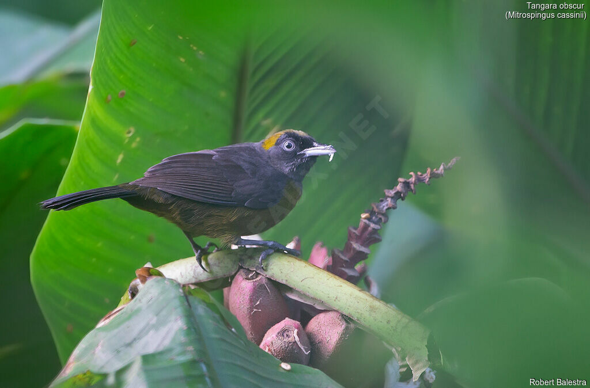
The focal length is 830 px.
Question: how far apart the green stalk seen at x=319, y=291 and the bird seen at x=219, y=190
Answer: About 11.5 centimeters apart.

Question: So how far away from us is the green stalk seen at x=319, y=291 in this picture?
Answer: I'd estimate 43.3 centimeters.

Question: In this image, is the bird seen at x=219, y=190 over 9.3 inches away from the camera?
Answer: yes

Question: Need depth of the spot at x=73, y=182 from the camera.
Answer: Looks like 55.4 centimeters.

